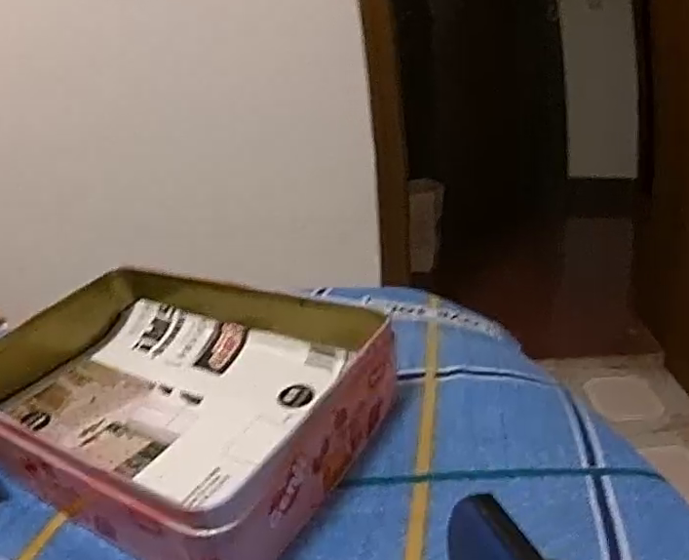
[INFO] distance camera to point <287, 211>: 1.3 m.
[INFO] proximity winner point <130, 366> vs point <616, 102>: Point <130, 366>.
[INFO] lens-to-point <681, 221> distance: 1.3 m.
[INFO] measured depth of point <452, 240>: 2.5 m.
[INFO] point <633, 377> depth estimate: 1.4 m.
[INFO] point <599, 282> distance from viewpoint: 2.0 m.
